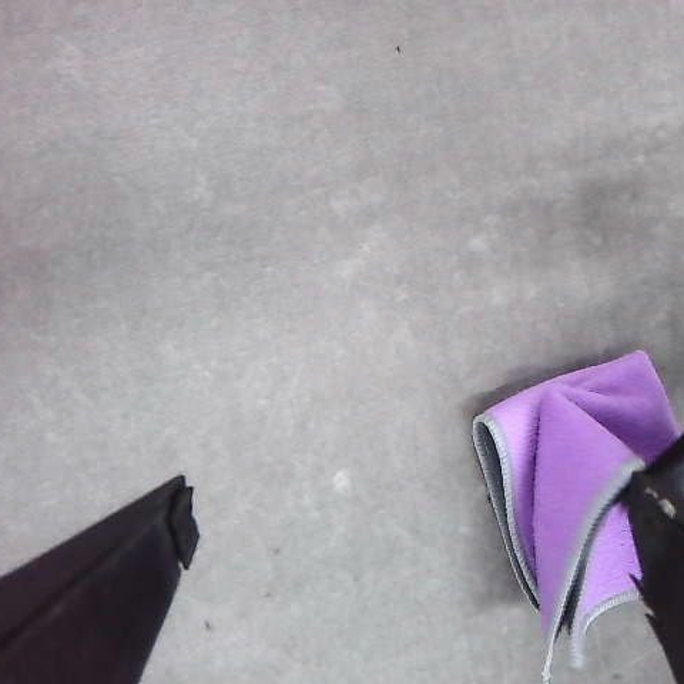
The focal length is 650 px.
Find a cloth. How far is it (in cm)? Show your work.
Location: (562, 445)
Edge pixels: (558, 378), (625, 600)
Size in the image = sqrt((625 - 558)^2 + (600 - 378)^2) = 232 px
Physical size: about 11.8 cm
Distance from the camera = focal length * physical size / size in the image = 650 * 11.8 / 232 = 33.1 cm
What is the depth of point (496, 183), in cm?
36.5
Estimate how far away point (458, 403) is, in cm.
34.4
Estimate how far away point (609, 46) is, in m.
0.40
